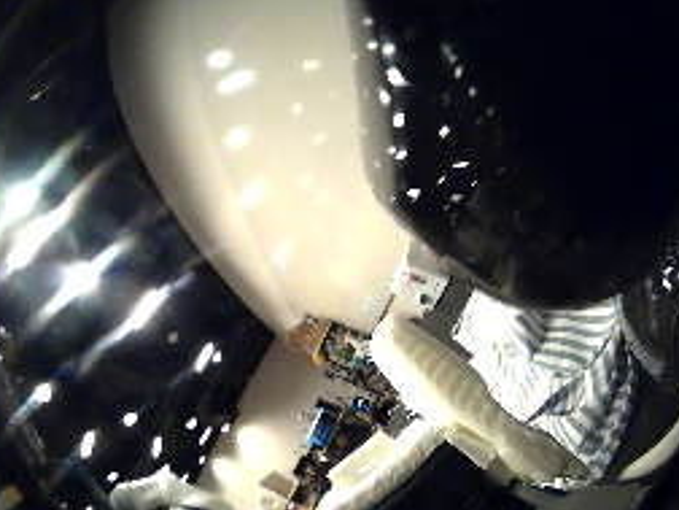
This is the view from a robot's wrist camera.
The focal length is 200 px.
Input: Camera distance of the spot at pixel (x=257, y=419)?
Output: 452.6 cm.
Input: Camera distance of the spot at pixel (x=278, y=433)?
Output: 425.8 cm.
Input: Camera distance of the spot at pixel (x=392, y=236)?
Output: 105.8 cm.
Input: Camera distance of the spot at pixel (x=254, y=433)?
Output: 420.8 cm.
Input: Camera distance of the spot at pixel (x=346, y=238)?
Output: 124.2 cm.
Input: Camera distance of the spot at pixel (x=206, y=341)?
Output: 376.3 cm.
